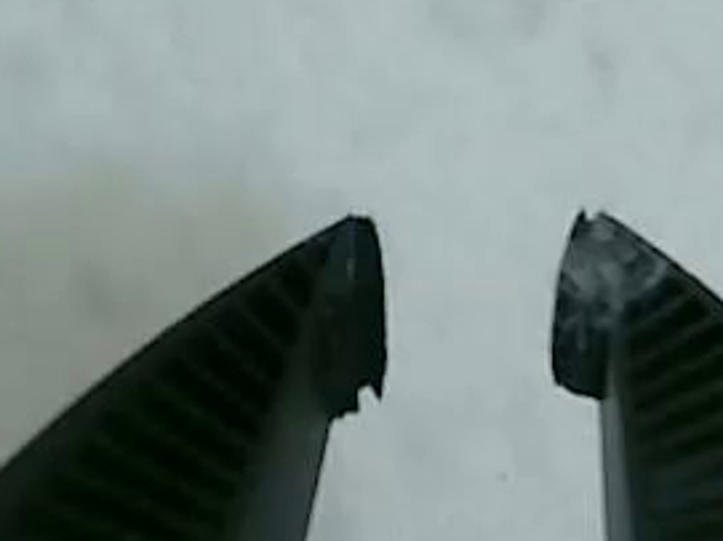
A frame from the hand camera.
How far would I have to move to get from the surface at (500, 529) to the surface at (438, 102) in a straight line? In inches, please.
around 2.5 inches
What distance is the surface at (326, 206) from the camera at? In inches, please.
around 6.8 inches
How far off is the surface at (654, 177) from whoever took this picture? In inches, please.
around 7.4 inches
